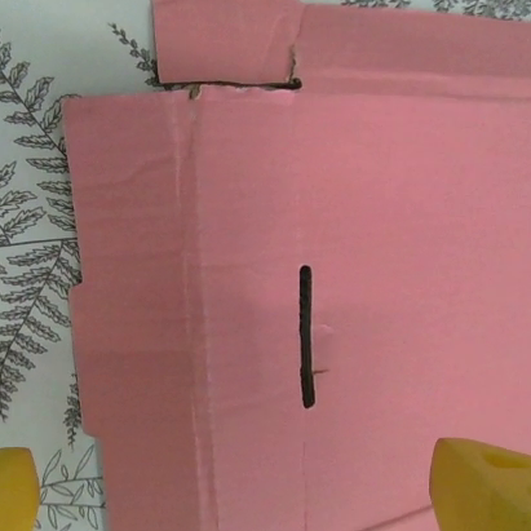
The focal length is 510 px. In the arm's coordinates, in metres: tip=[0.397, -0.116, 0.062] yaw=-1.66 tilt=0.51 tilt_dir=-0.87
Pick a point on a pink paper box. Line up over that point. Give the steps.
Pink paper box: at (442, 168)
Where the gripper would land: (183, 412)
Offset right in the image ≈ 0.085 m
Offset up in the image ≈ 0.061 m
Image right, in the arm's axes = (cos(yaw), sin(yaw)) = (cos(-1.66), sin(-1.66)) = (-0.089, -0.996)
Image up, in the arm's axes = (-sin(yaw), cos(yaw)) = (0.996, -0.089)
Move = offset right · image right + offset up · image up = 0.085 · (-0.089, -0.996) + 0.061 · (0.996, -0.089) = (0.053, -0.090) m
New position = tip + move = (0.397, -0.116) + (0.053, -0.090) = (0.450, -0.206) m
Distance to move = √(0.053² + (-0.090)²) = 0.104 m
Lined up already (within 0.02 m)? 0.104 ≥ 0.02, so no
